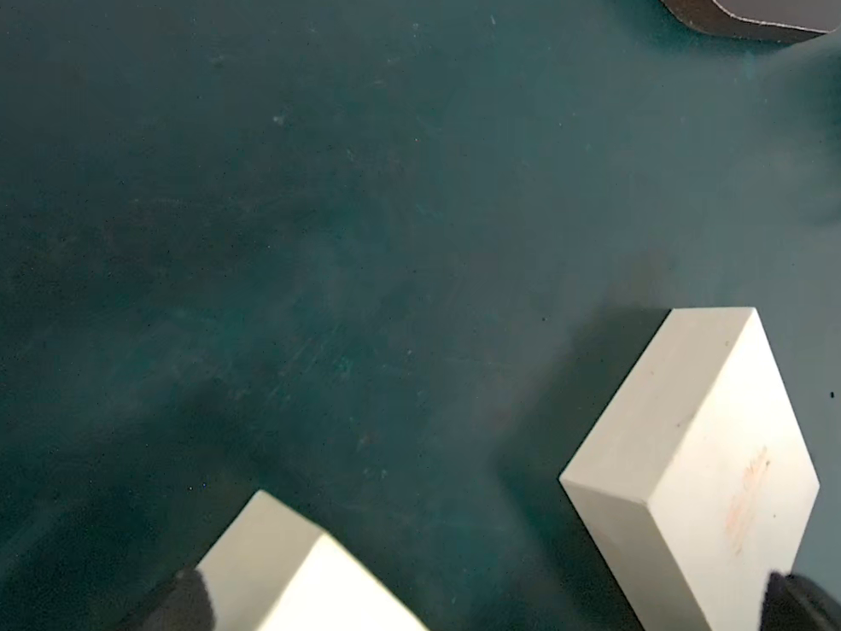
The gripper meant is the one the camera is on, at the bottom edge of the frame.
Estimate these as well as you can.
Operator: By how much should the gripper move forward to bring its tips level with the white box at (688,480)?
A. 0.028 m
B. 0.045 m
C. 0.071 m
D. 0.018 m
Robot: C.
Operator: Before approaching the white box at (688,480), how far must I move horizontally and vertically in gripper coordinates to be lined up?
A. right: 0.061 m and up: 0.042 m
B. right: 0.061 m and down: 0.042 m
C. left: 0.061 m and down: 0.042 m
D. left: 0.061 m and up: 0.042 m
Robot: B.
